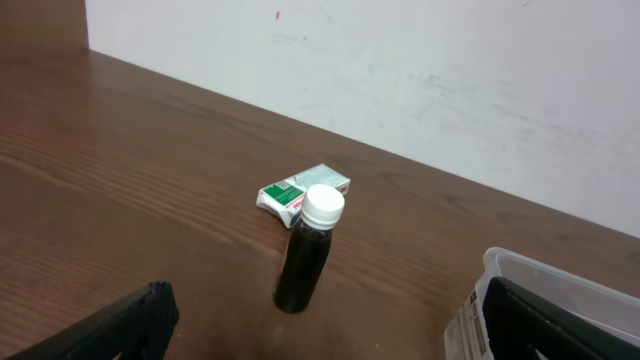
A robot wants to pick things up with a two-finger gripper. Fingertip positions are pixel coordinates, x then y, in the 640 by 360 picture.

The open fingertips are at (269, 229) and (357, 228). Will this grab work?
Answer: Yes

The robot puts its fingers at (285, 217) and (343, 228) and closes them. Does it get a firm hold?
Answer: Yes

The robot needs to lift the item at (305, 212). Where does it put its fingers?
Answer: [[282, 218], [346, 240]]

